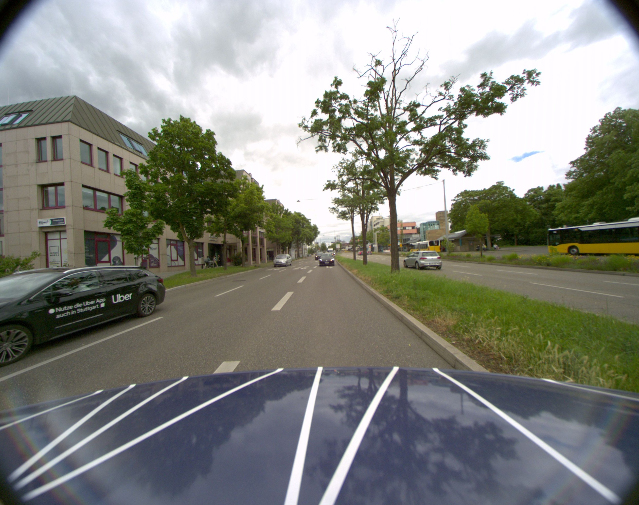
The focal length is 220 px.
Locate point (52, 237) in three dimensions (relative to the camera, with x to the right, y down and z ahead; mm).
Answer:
(-19130, -1228, 15984)

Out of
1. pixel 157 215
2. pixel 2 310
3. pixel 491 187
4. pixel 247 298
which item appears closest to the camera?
pixel 2 310

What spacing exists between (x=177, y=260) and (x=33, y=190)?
11694mm

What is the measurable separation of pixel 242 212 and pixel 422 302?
19.8m

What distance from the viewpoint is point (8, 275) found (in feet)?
36.0

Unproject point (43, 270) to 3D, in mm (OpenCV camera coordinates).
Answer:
(-19403, 1083, 15676)

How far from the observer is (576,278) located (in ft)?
36.7

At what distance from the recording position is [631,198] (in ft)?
71.5

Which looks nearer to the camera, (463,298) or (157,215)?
(463,298)

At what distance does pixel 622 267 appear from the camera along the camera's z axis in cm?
1143

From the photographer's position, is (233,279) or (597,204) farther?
(597,204)

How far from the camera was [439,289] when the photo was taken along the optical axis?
7468 millimetres

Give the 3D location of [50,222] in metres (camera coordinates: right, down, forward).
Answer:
(-18.65, -2.24, 15.49)

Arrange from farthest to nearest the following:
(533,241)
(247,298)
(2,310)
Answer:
(533,241) → (247,298) → (2,310)

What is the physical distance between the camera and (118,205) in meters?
19.2

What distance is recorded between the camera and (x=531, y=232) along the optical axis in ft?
189

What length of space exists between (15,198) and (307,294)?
890 inches

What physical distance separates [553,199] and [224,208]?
6961 centimetres

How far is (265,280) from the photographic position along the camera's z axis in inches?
600

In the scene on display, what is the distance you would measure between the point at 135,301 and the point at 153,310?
70 cm

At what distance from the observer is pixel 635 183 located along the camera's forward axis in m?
22.6

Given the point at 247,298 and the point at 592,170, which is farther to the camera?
the point at 592,170

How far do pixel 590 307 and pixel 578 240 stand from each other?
24.8 m
